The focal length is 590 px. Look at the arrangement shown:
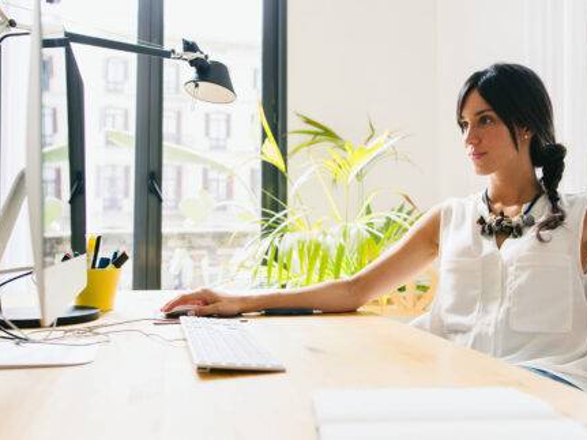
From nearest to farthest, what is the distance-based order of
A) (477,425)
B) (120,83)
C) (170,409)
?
1. (477,425)
2. (170,409)
3. (120,83)

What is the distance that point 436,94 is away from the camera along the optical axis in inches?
123

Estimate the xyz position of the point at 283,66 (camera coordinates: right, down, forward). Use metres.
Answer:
(-0.05, -0.78, 2.99)

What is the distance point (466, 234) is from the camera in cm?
143

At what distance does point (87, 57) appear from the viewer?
114 inches

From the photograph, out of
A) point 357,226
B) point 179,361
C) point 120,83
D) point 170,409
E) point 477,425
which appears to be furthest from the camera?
point 120,83

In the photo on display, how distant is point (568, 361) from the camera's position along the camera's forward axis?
3.92ft

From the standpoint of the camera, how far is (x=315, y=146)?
2.94 meters

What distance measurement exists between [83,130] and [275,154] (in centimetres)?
128

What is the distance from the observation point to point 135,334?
45.1 inches

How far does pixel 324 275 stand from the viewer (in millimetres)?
2214

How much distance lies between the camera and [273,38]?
3.07 metres

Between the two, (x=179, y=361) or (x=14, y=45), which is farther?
(x=14, y=45)

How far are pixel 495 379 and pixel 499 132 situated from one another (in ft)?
2.88

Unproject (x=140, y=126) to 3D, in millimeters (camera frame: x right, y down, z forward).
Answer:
(-735, -455, 2921)

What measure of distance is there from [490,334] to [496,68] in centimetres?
66

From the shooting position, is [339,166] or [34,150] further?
[339,166]

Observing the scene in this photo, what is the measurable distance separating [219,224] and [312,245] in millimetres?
935

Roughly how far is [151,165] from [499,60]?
171 cm

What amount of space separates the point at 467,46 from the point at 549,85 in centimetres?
77

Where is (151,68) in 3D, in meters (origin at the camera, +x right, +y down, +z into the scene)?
(-0.69, -0.74, 2.93)

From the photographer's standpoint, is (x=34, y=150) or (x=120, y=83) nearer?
(x=34, y=150)

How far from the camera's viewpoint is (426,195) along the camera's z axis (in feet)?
10.0
